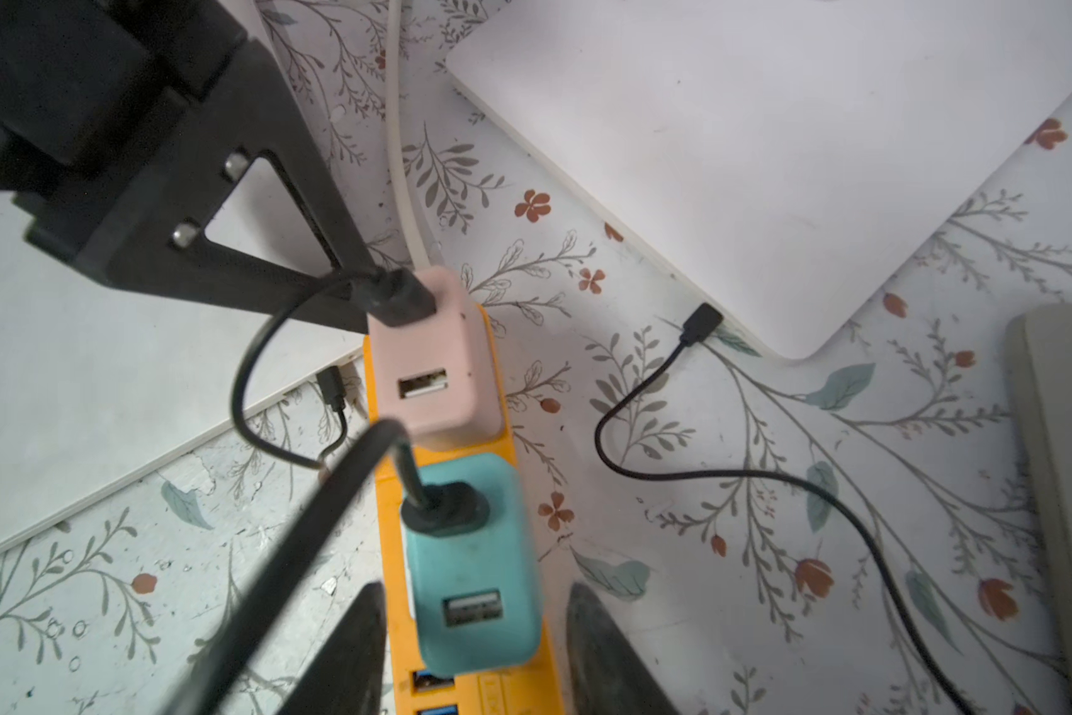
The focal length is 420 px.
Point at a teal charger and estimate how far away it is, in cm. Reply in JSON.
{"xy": [466, 569], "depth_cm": 9.4}
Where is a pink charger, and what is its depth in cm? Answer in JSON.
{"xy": [432, 366], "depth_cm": 10.3}
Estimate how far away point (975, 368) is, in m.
0.16
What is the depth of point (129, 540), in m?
0.18
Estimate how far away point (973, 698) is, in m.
0.13
